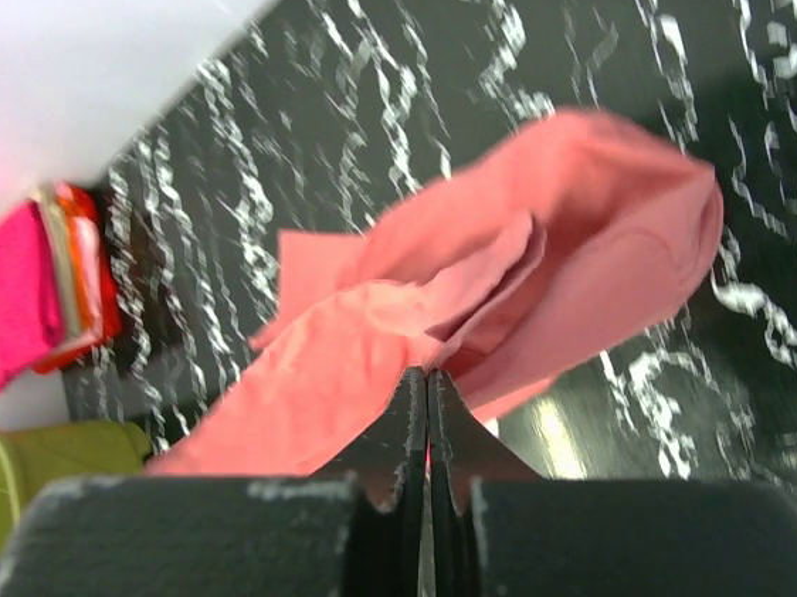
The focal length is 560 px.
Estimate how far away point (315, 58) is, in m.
0.567
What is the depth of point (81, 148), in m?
0.729
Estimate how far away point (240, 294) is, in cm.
63.5
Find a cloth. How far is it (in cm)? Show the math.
Position in the image: (20, 324)
Edge pixels: (20, 207), (20, 370)
Span in the image = 370 - 207 = 163 px
True span ≈ 21.9 cm
Depth = focal length * true span / span in the image = 560 * 21.9 / 163 = 75.2 cm
